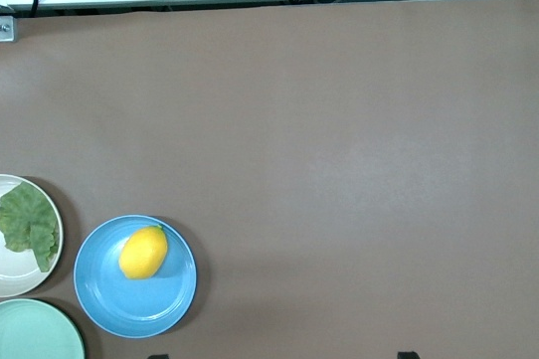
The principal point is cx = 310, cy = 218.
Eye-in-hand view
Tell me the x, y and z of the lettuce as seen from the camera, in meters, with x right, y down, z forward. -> -0.469, -0.002, 0.628
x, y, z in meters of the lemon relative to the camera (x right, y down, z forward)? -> -0.250, 0.054, 0.575
